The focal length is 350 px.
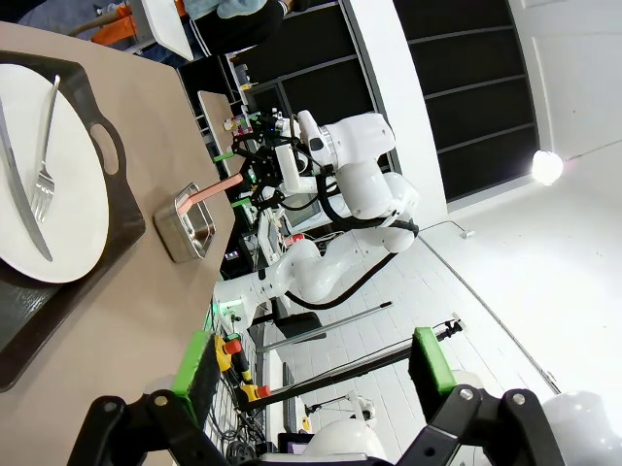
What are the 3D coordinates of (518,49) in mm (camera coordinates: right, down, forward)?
(3502, -3169, 4609)

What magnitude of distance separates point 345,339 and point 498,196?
3.602 m

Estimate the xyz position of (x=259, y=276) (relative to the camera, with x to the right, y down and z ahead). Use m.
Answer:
(-0.171, 0.129, 1.191)

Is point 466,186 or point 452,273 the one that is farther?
point 466,186

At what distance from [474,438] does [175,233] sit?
585mm

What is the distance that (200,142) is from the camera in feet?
3.628

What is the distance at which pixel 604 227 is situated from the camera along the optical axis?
3372 mm

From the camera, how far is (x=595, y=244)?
3.246 m

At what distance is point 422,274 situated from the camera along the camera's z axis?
425.3 cm

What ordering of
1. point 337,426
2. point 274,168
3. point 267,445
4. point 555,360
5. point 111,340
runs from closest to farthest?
1. point 111,340
2. point 337,426
3. point 274,168
4. point 267,445
5. point 555,360

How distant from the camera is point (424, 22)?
4380 millimetres

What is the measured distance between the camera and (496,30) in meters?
4.471

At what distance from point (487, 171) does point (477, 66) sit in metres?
1.751

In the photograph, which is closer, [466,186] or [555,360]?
[555,360]

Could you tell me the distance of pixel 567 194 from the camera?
4.400 metres

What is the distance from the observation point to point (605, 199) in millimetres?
3826

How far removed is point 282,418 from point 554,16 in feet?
19.133

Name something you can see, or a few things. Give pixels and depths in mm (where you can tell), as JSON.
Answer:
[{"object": "plate", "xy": [79, 194], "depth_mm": 365}, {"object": "pan", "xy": [186, 228]}]
